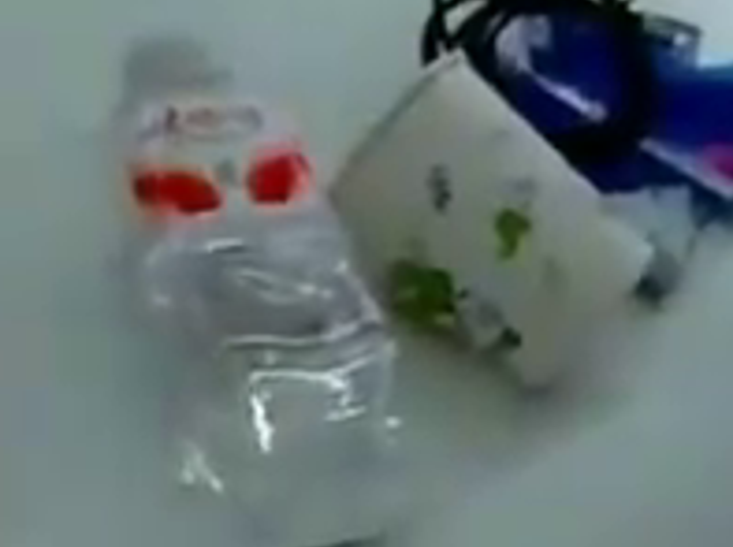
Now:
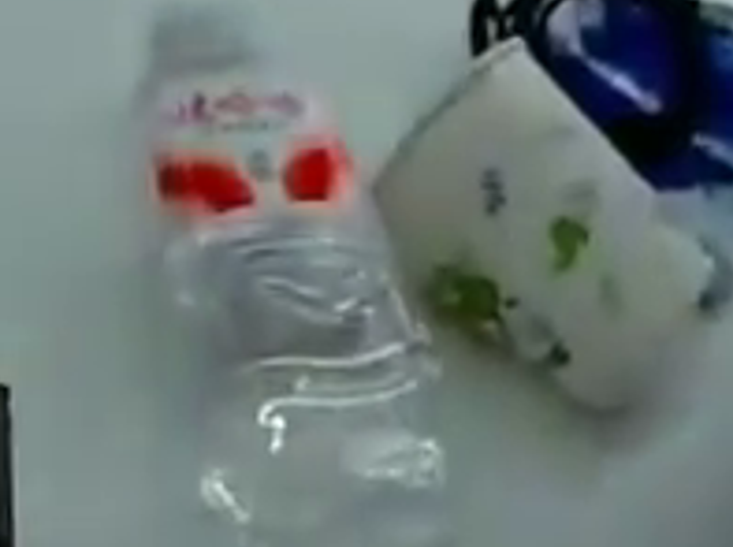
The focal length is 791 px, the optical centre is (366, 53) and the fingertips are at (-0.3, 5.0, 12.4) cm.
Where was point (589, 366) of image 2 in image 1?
[538, 347]
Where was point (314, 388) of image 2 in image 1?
[284, 365]
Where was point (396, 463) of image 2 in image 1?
[363, 440]
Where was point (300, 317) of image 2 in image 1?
[268, 302]
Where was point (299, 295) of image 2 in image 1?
[267, 284]
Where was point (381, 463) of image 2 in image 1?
[349, 441]
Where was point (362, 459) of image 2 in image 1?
[332, 438]
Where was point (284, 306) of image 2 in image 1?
[254, 294]
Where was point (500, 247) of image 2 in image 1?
[450, 241]
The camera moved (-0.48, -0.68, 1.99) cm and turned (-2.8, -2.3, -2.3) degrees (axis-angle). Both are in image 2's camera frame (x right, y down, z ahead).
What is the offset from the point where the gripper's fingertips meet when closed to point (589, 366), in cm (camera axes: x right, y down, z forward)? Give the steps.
Same point in image 1: (538, 347)
Lens distortion: too large to triangulate
Depth ≈ 18.0 cm
Right of the camera ≈ 5.5 cm
Down from the camera ≈ 7.8 cm
From the fingertips = (right, down, depth) - fingertips = (5.5, 7.8, 18.0) - (-0.3, 5.0, 12.4) = (5.8, 2.8, 5.6) cm
Between the fingers? no
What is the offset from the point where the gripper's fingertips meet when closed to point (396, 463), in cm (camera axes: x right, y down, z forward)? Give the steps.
Same point in image 1: (363, 440)
Lens distortion: too large to triangulate
Depth ≈ 13.4 cm
Right of the camera ≈ 0.6 cm
Down from the camera ≈ 7.7 cm
From the fingertips = (right, down, depth) - fingertips = (0.6, 7.7, 13.4) - (-0.3, 5.0, 12.4) = (0.9, 2.7, 1.0) cm
Between the fingers? no
